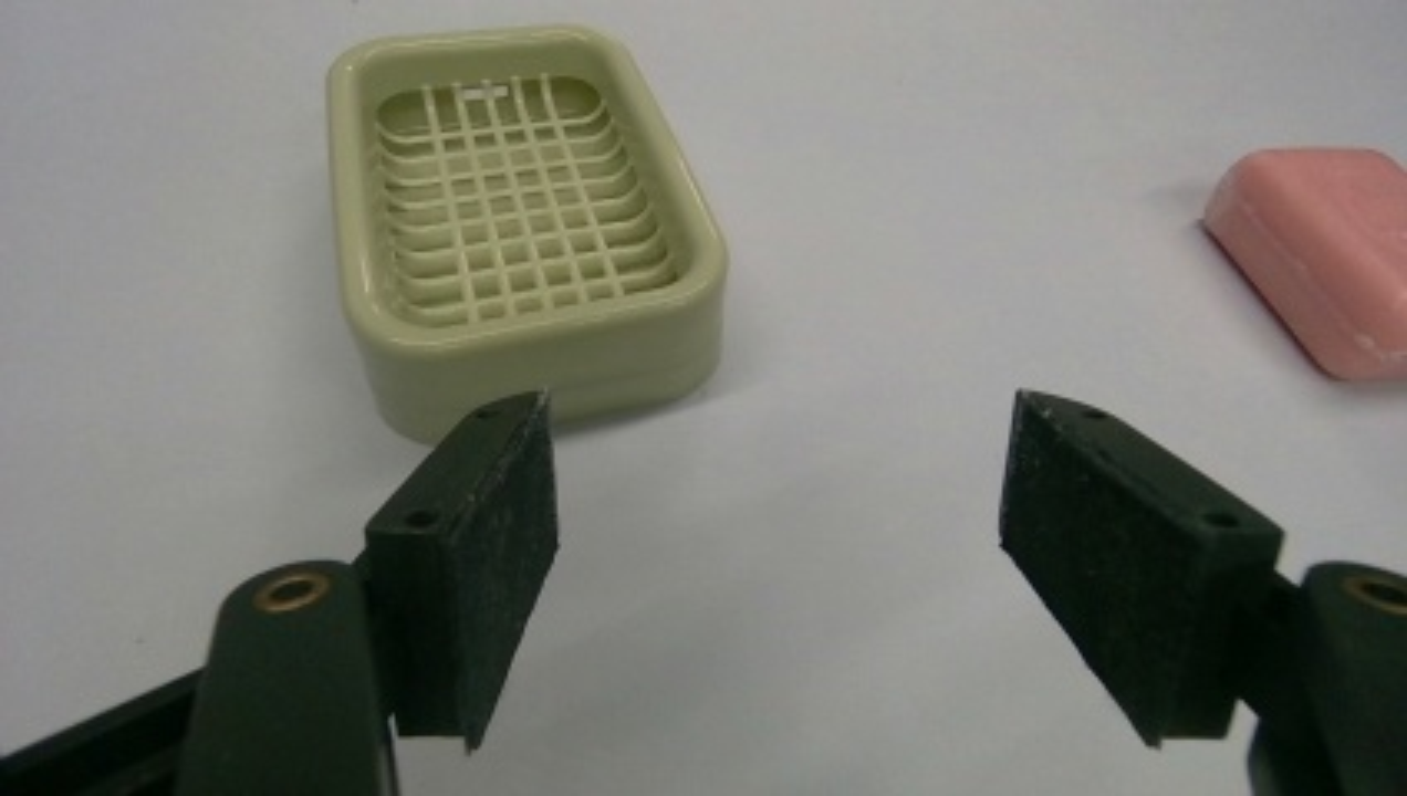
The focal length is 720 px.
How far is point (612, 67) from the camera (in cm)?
21.1
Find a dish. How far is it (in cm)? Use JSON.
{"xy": [522, 213], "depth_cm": 19.1}
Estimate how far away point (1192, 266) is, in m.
0.230
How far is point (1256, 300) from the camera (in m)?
0.223
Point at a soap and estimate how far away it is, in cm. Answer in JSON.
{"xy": [1322, 250], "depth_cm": 20.4}
